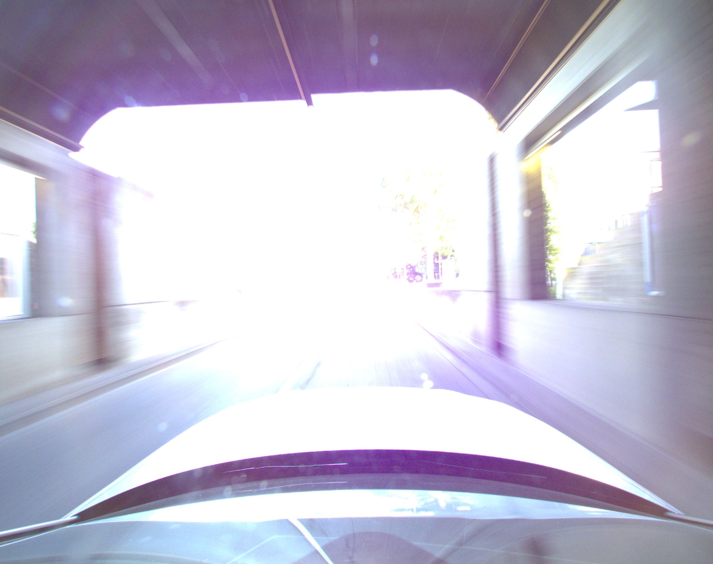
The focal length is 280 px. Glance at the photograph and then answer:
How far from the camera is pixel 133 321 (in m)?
5.89

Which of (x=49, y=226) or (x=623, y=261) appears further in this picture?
(x=49, y=226)

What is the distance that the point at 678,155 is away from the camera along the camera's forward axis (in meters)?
2.08

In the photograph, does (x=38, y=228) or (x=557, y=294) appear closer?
(x=557, y=294)

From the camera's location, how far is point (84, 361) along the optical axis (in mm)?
4944

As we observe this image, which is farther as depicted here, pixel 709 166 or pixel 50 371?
pixel 50 371

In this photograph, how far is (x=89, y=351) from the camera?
5071 millimetres

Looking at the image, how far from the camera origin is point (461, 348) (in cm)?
588

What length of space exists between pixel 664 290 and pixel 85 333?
7764mm

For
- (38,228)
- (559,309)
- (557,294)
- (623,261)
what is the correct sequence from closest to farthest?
1. (623,261)
2. (559,309)
3. (557,294)
4. (38,228)

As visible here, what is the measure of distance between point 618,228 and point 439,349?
4.60 meters

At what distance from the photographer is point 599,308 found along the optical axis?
273 cm

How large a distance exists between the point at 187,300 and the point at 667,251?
351 inches

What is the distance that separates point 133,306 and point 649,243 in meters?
7.98

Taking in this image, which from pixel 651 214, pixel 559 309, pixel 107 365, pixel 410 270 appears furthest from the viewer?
pixel 410 270

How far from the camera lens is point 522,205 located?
4.17m

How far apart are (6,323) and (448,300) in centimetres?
846

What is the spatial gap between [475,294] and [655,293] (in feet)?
12.2

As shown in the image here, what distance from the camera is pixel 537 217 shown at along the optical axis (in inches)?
163

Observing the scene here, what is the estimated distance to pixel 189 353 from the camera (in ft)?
22.1

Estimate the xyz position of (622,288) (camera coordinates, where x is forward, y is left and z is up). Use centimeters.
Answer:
(242, -240, -6)

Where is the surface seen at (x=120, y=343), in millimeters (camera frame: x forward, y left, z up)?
(5576, 4627, -1183)

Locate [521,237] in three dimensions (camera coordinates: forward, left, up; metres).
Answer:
(4.16, -2.55, 0.67)
